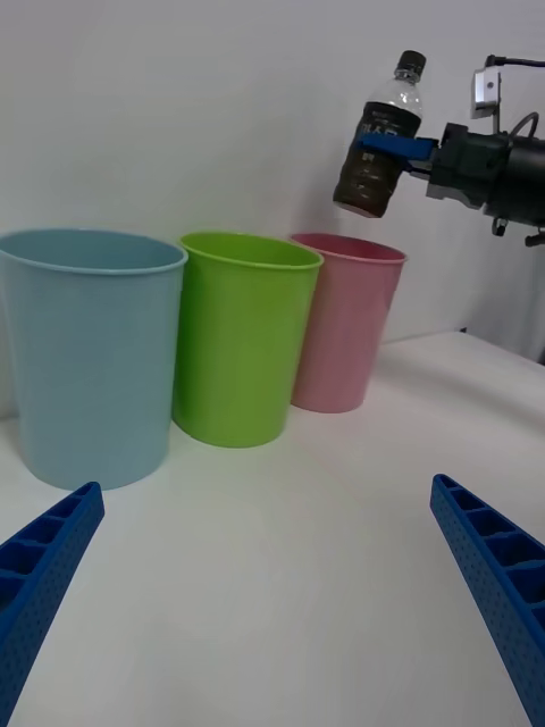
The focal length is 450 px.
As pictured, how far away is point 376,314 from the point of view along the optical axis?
1.821ft

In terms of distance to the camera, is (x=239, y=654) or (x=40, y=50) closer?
(x=239, y=654)

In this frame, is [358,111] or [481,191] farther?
[358,111]

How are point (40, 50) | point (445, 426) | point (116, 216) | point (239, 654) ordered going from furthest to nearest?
point (445, 426)
point (116, 216)
point (40, 50)
point (239, 654)

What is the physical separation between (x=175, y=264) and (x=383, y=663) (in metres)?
0.338

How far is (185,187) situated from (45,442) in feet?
1.070

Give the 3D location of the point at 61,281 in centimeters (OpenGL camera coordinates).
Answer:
(-15.6, 6.3, -33.1)

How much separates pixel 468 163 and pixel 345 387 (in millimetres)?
293

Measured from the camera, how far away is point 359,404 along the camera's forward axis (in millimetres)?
626

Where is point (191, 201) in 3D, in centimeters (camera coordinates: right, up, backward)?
(-9.6, 19.9, -53.9)

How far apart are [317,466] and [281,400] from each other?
0.083 metres

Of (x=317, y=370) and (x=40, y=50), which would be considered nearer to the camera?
(x=40, y=50)

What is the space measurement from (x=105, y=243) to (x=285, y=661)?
0.411m

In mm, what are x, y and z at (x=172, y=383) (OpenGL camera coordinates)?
(-98, -17, -442)

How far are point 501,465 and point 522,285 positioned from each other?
83.9 cm

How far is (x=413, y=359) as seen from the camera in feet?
2.704

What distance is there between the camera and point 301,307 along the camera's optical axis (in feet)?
1.516

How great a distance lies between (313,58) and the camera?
562 millimetres

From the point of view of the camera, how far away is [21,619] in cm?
9.4

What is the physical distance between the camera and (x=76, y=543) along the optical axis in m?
0.127

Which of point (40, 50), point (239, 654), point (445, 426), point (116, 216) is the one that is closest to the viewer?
point (239, 654)

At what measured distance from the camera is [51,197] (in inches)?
17.87

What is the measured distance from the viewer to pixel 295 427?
56.0 centimetres
